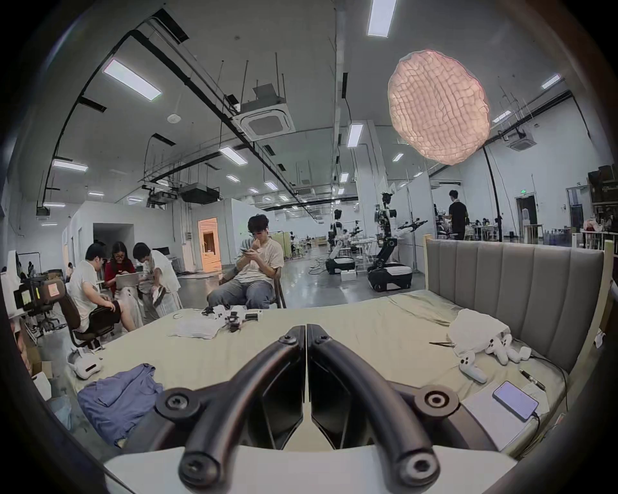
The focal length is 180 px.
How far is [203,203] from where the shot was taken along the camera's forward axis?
6.984 meters

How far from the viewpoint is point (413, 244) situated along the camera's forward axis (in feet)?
10.892

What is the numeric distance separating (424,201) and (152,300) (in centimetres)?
411.1

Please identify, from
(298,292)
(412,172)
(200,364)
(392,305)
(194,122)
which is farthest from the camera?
(412,172)

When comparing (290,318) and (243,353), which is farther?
(290,318)

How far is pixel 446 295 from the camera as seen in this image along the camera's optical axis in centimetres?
85.0

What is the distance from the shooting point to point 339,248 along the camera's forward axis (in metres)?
4.330

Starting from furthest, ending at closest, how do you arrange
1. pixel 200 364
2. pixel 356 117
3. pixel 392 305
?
1. pixel 356 117
2. pixel 392 305
3. pixel 200 364

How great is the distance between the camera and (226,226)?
23.249 feet

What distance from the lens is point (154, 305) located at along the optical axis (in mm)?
1599

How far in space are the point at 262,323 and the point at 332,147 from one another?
7.268m

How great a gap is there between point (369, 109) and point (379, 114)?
0.560 m

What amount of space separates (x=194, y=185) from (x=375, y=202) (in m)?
6.610

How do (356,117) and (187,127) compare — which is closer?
(187,127)

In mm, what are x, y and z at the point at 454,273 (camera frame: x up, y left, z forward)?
(-140, -787, 782)

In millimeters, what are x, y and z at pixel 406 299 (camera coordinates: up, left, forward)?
(-330, -613, 1024)

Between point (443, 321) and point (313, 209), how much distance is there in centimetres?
762.1

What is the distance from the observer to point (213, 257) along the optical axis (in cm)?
714.9

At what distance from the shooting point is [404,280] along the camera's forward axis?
2505 millimetres

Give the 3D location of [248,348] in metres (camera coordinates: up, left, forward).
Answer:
(-0.450, 0.268, 0.707)

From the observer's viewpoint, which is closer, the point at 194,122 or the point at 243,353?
the point at 243,353

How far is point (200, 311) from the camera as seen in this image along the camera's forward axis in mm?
1190

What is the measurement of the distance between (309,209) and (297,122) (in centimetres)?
367.6
